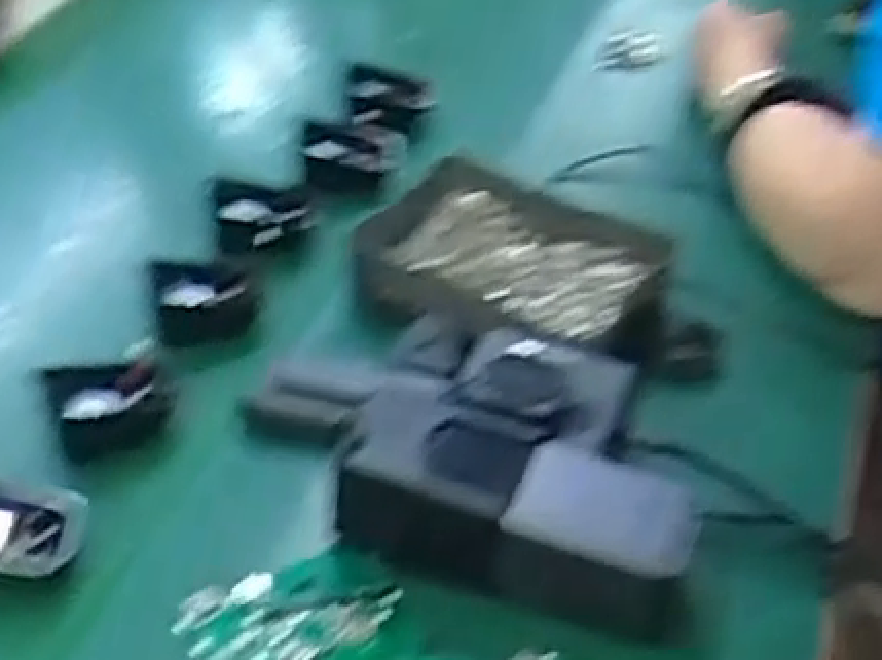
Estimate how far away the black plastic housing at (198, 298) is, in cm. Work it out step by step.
Edges: (151, 302), (259, 302)
True span: about 6.1 cm
Apparent span = 259 - 151 = 108 px
Focal length: about 1240 px
Depth = focal length * true span / apparent span = 1240 * 6.1 / 108 = 70.0 cm
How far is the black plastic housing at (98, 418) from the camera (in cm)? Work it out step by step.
Edges: (53, 419), (167, 387)
True span: about 6.1 cm
Apparent span = sqrt((167 - 53)^2 + (419 - 387)^2) = 118 px
Depth = focal length * true span / apparent span = 1240 * 6.1 / 118 = 64.1 cm
